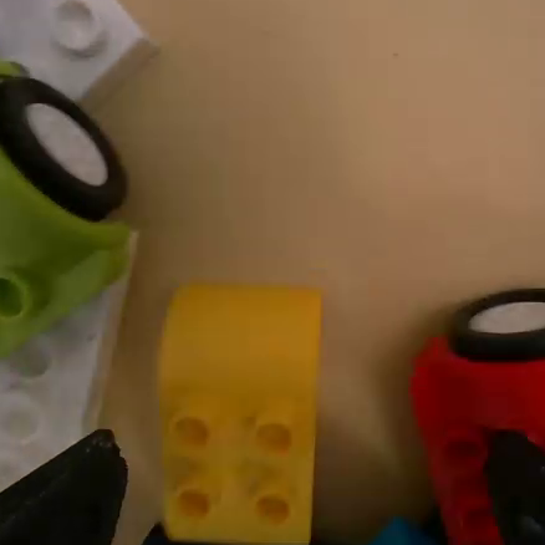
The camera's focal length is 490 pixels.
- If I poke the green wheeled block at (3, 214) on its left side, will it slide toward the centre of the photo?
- Yes.
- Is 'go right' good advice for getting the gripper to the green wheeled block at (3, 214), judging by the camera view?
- No.
